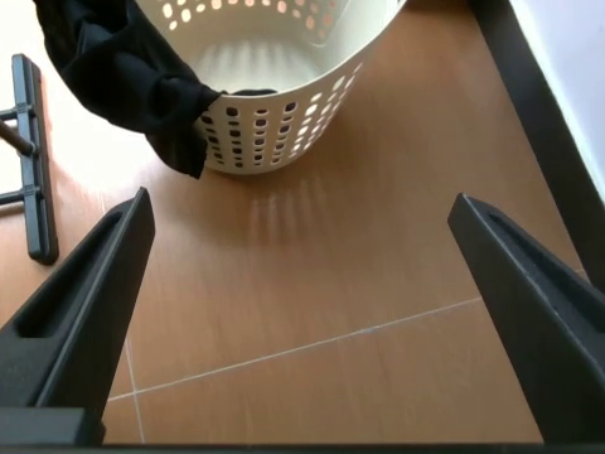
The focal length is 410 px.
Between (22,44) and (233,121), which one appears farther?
(22,44)

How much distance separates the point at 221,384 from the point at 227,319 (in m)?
0.09

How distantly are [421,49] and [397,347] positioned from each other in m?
0.55

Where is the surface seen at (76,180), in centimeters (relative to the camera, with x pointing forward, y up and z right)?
(63.4, 7.5, -36.6)

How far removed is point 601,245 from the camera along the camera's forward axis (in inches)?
28.20

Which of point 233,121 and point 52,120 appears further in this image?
point 52,120

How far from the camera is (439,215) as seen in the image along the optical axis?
2.342 feet

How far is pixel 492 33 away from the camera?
2.678 feet

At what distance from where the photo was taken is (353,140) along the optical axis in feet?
2.38

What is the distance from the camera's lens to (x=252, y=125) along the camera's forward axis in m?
0.47

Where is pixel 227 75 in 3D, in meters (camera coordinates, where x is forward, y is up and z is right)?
(0.747, 0.281, -0.139)

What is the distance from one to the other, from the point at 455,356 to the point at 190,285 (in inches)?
16.76

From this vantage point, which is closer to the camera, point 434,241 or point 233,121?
point 233,121

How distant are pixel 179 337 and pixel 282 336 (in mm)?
156

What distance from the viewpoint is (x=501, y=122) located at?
77.8cm

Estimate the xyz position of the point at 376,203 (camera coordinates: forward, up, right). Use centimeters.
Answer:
(70.2, 4.0, 12.2)

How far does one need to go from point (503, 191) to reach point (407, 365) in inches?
13.74

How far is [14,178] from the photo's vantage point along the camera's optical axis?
0.62 meters

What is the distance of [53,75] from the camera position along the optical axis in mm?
671

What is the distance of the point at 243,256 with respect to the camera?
647 millimetres

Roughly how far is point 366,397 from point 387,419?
43 millimetres
